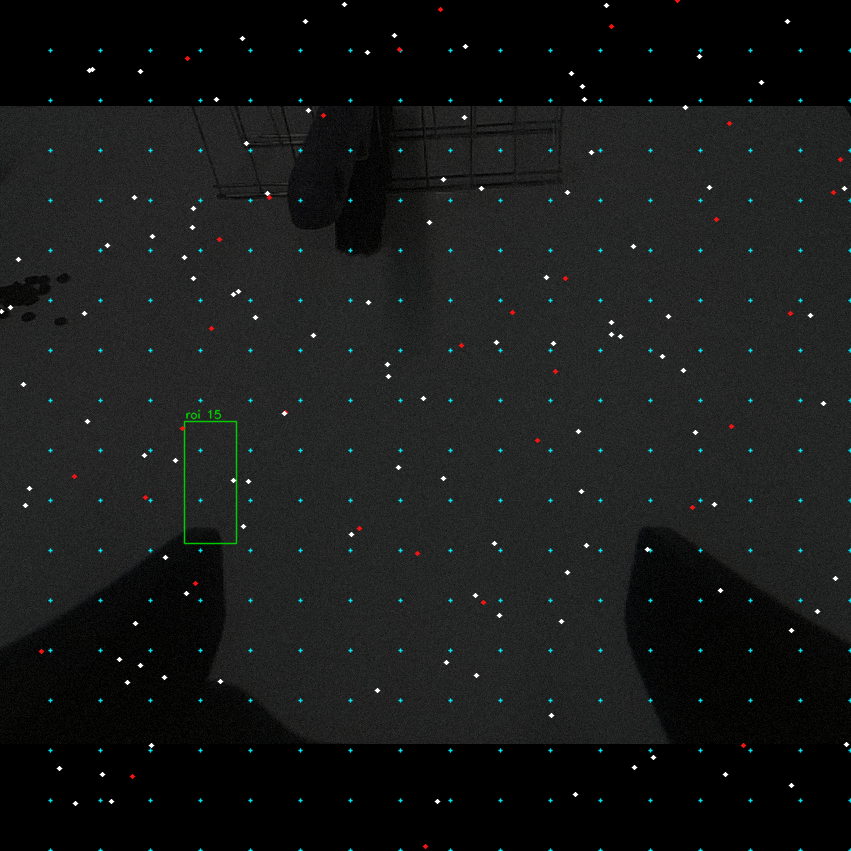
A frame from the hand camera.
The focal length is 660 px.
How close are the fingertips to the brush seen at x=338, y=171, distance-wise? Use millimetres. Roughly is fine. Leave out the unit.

292

